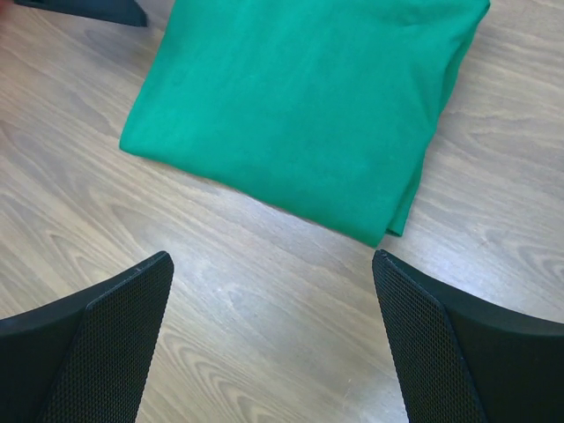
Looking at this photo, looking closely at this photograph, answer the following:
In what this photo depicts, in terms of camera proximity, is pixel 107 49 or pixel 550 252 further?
pixel 107 49

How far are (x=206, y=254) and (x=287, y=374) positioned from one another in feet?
0.401

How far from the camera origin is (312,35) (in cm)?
29.6

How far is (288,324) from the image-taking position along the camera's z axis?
27.8 centimetres

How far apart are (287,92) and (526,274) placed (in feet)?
0.751

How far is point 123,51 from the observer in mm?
376

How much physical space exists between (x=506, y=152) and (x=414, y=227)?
0.279 feet

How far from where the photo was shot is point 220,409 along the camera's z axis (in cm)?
28.5

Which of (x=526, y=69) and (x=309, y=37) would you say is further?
(x=309, y=37)

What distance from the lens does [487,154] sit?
253mm

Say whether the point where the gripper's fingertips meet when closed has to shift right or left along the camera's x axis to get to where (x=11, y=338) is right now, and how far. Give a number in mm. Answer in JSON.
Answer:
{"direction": "left", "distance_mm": 45}

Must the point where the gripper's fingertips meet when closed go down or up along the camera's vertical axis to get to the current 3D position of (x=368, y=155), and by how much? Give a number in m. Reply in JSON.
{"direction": "up", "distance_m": 0.065}

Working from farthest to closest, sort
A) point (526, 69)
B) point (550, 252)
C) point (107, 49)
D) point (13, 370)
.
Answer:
point (107, 49)
point (526, 69)
point (550, 252)
point (13, 370)

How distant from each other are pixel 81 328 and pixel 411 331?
0.299 ft

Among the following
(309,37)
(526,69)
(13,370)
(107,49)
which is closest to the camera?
(13,370)

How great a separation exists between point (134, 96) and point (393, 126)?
267mm

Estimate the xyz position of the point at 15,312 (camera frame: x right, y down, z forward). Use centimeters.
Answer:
(-29.1, 10.7, 36.9)

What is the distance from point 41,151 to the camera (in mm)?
392

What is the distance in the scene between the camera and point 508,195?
24.5 centimetres

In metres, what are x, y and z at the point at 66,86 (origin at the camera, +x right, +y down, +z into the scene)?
(-0.252, -0.146, 0.395)

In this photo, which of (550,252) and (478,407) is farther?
(550,252)

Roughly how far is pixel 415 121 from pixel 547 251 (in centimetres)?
12.9

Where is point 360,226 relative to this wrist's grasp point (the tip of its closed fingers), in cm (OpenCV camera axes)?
(6.5, -1.0, 11.6)

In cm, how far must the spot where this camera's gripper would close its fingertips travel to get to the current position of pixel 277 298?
14.5

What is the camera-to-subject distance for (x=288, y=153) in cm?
29.3

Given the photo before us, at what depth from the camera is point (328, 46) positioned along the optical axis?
0.956ft

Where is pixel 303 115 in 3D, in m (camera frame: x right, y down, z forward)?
(0.016, -0.083, 0.294)
